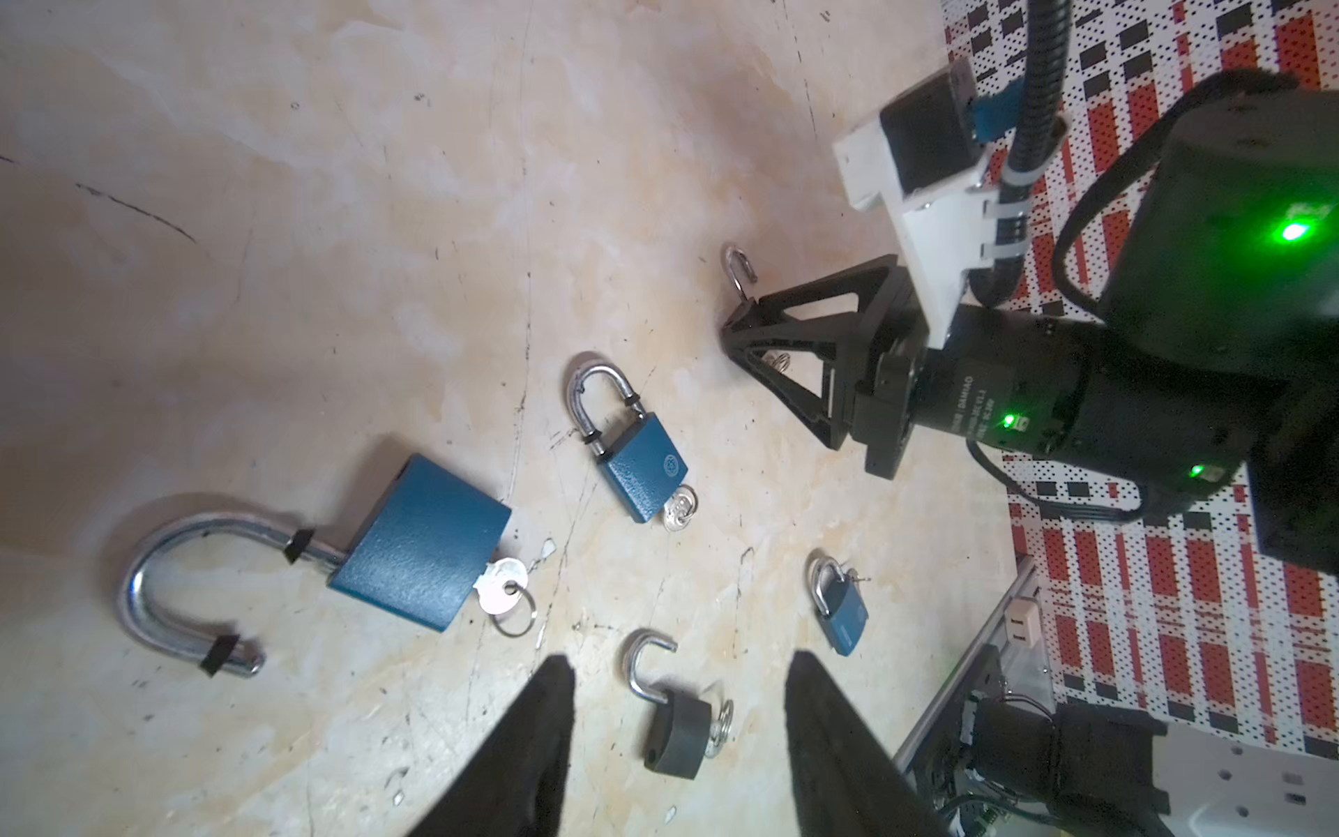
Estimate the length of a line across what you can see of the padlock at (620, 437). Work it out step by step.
True size ≈ 3.3 cm
Opposite edges: (595, 455), (655, 415)
Size in the image = sqrt((655 - 595)^2 + (455 - 415)^2) = 72 px
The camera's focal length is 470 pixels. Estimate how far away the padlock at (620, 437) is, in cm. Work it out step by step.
Distance from the camera = focal length * true size / size in the image = 470 * 3.3 / 72 = 21.5 cm
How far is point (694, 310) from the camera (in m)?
0.27
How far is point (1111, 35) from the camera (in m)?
0.52
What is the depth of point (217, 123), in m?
0.14
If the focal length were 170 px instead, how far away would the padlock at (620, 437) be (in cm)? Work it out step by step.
Distance from the camera = focal length * true size / size in the image = 170 * 3.3 / 72 = 7.8 cm
